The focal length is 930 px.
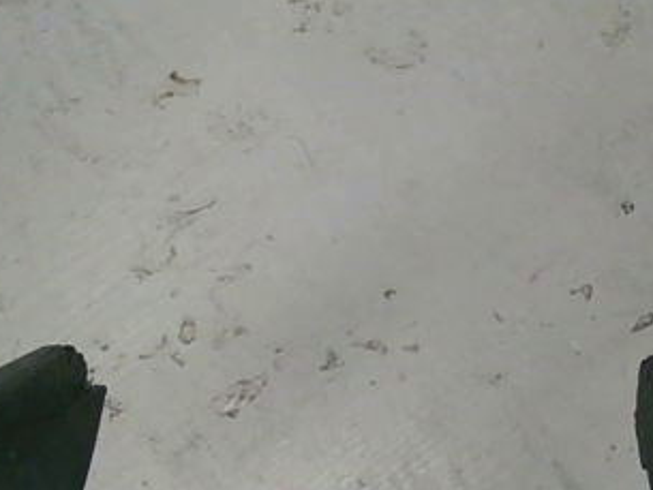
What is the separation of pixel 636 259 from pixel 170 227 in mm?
178

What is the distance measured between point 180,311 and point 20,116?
0.379ft

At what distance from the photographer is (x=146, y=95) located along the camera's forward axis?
1.282ft

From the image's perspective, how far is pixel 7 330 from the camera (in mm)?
362

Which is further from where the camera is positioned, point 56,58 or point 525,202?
point 56,58

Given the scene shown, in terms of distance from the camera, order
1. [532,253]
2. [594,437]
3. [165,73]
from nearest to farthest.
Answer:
[594,437]
[532,253]
[165,73]

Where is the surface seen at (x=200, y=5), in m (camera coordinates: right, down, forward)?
(-0.053, -0.102, 0.403)

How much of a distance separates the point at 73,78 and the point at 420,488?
0.733ft

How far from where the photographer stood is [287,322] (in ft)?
1.130

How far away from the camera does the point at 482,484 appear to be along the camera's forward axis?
0.312 m

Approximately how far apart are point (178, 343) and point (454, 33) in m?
0.166

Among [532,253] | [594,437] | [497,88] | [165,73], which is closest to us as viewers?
[594,437]

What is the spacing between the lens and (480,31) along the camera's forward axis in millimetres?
376

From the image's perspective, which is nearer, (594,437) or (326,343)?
(594,437)

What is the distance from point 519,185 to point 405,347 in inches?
3.00

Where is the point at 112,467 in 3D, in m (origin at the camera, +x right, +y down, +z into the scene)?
(-0.076, 0.080, 0.335)

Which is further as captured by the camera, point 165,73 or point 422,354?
point 165,73

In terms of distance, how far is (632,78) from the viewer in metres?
0.358

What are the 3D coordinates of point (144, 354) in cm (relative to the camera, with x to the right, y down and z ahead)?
(-6.7, 4.1, 34.9)

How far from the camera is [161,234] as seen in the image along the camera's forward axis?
0.366m

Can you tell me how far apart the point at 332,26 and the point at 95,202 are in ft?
0.396

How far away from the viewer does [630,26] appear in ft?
1.202

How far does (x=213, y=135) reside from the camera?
37.8 centimetres
